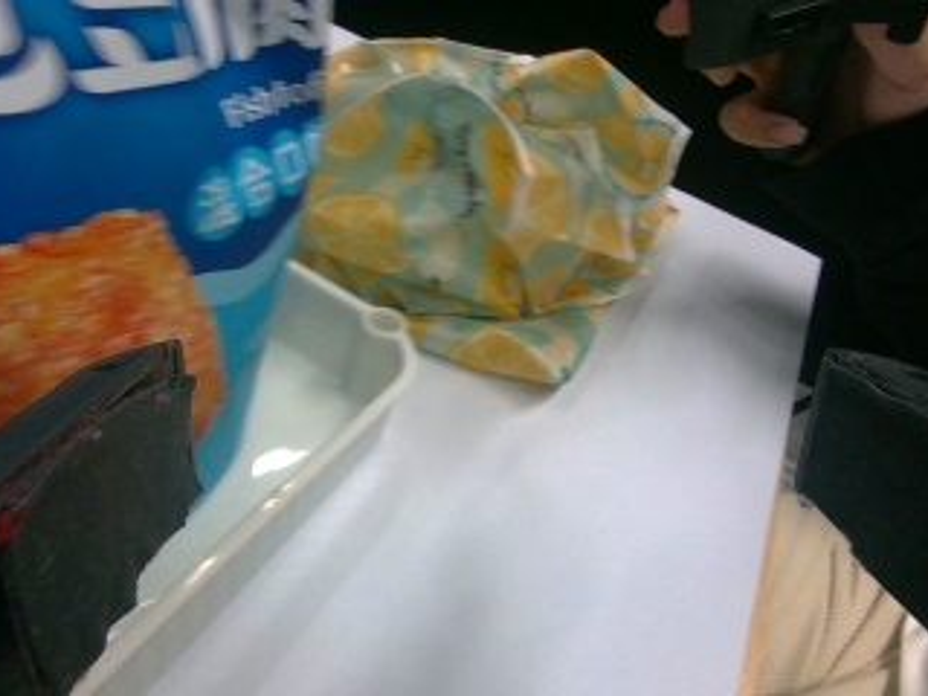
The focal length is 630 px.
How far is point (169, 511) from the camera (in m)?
0.082
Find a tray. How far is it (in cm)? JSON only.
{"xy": [337, 369], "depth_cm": 24.9}
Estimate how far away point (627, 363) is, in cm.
31.9
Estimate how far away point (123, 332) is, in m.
0.132
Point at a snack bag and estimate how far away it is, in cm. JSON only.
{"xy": [73, 137], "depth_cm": 10.9}
